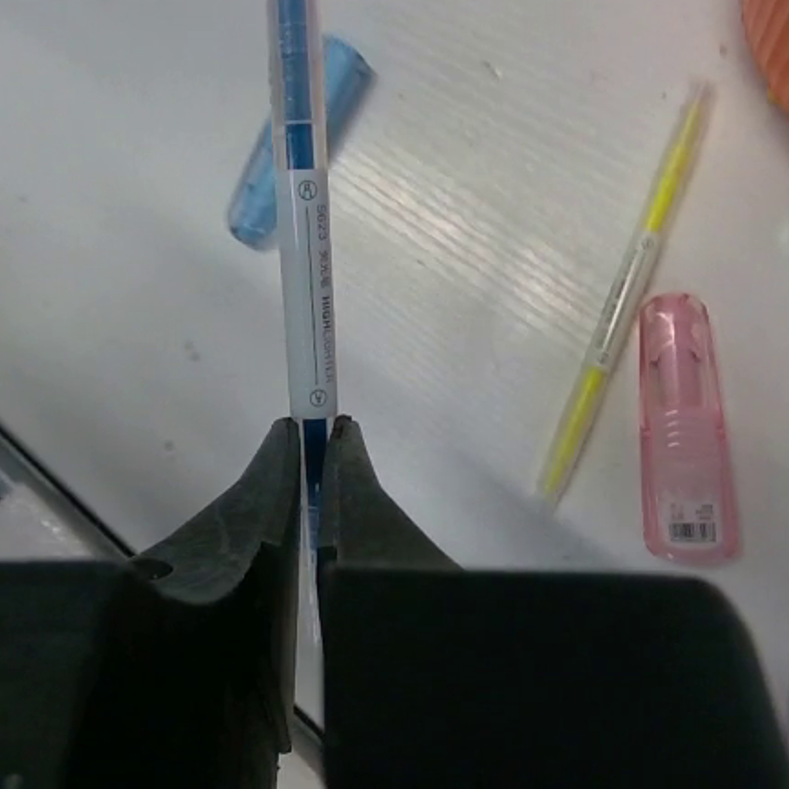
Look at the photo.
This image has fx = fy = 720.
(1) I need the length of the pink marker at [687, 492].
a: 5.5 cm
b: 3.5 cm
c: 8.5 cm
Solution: c
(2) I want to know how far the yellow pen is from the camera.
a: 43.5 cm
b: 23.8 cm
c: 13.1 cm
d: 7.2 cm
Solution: b
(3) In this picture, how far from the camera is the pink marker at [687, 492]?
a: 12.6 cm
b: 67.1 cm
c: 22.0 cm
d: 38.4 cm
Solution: c
